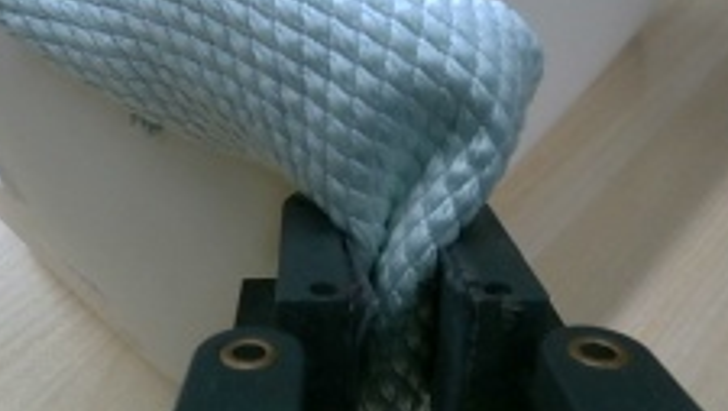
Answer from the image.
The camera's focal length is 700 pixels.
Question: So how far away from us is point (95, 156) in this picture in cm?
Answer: approx. 10.6 cm

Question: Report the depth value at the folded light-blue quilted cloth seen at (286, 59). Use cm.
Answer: approx. 8.0 cm

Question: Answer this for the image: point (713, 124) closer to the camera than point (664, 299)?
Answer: no

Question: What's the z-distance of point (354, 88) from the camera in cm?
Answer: approx. 8.1 cm

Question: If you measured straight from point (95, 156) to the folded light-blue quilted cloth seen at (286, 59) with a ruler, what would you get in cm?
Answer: approx. 4.3 cm

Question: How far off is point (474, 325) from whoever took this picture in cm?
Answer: approx. 7.7 cm

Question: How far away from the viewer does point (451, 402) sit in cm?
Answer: approx. 8.3 cm

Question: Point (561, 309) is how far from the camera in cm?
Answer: approx. 21.9 cm

